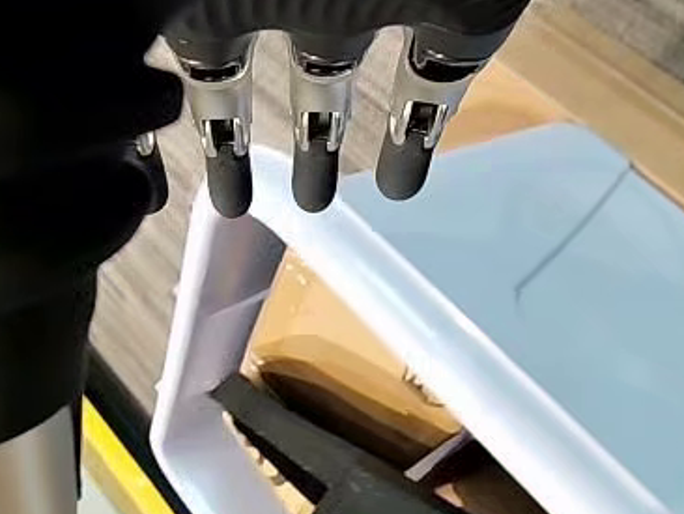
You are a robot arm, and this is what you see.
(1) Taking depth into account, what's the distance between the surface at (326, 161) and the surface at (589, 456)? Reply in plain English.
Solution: Roughly 14.7 centimetres.
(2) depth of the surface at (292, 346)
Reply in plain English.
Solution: It's 45.3 centimetres away.
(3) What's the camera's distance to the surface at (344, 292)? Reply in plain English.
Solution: I'd estimate 24.3 centimetres.
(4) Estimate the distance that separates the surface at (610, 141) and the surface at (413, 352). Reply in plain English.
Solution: That's roughly 28.4 centimetres.
